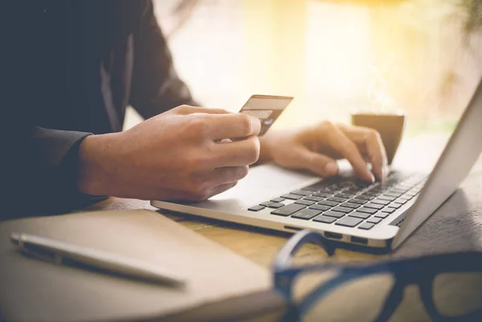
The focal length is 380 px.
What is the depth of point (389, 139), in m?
0.870
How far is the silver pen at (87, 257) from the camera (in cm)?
28.6
